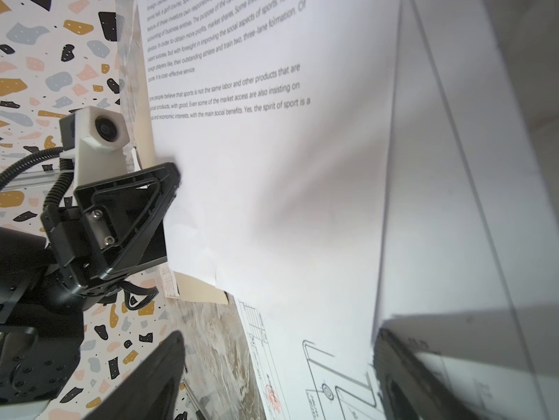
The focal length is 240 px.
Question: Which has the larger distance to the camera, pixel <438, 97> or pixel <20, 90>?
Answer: Pixel <20, 90>

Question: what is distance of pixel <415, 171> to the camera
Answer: 0.07 m

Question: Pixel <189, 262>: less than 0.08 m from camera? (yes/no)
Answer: No

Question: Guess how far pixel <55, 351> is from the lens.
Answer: 0.22 m

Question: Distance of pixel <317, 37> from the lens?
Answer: 0.08 m

